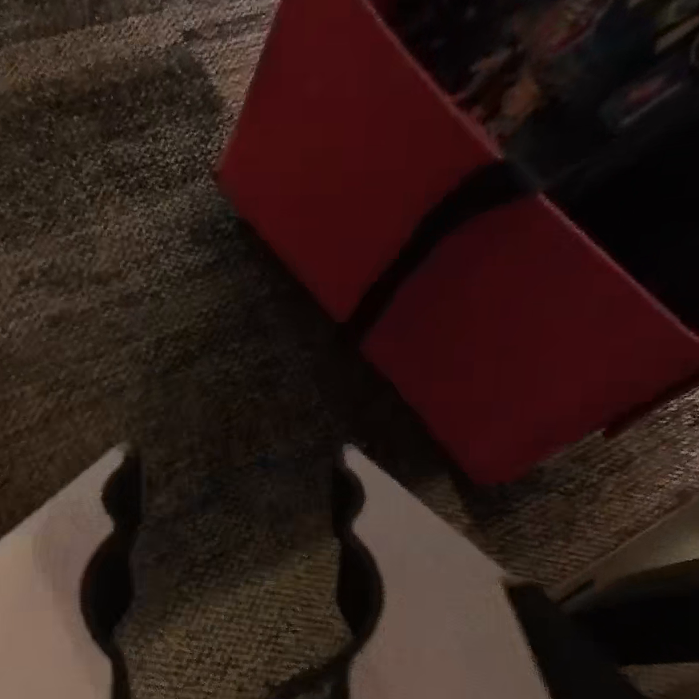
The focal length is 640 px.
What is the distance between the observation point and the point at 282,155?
59.4cm

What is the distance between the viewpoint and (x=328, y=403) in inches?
25.58

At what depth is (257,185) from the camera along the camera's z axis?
0.64 m

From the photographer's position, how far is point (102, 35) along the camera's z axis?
0.77 m

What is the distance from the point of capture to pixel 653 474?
73.7 cm

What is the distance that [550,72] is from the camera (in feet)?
2.05

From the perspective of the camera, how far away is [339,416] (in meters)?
0.65

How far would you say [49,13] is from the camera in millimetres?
756
